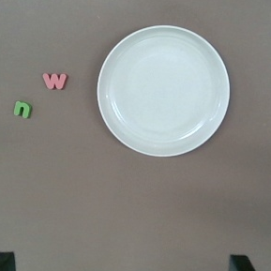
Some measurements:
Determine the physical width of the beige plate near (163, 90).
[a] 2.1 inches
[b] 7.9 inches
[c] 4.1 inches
b
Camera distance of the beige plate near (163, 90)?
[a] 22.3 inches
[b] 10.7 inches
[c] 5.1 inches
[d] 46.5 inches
a
